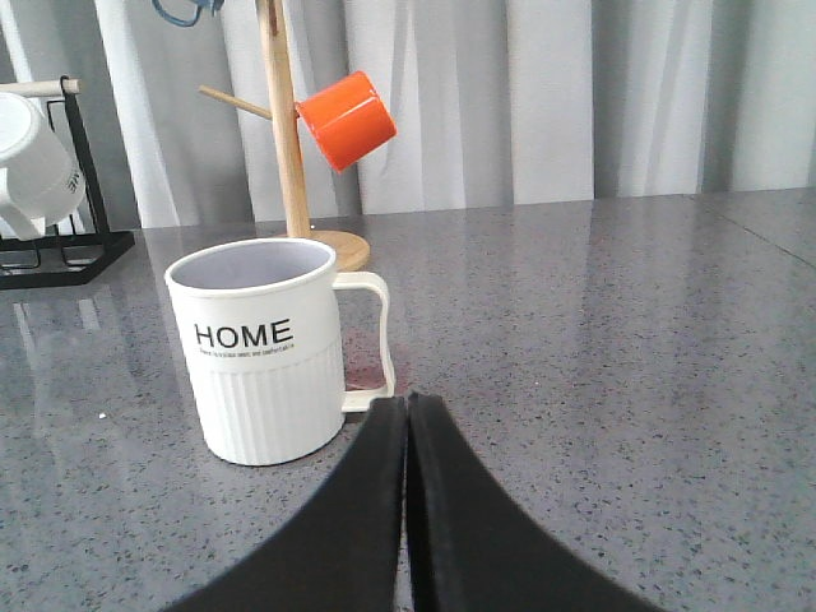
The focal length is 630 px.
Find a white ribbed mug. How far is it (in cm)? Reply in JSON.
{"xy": [256, 311], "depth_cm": 28.5}
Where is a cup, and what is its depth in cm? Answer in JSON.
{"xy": [41, 177], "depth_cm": 55.9}
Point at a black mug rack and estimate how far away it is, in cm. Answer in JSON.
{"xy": [72, 255], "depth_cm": 65.1}
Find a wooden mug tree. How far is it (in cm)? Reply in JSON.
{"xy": [352, 249], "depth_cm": 61.2}
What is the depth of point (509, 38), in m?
0.701
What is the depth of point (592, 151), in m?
0.745
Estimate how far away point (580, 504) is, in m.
0.281
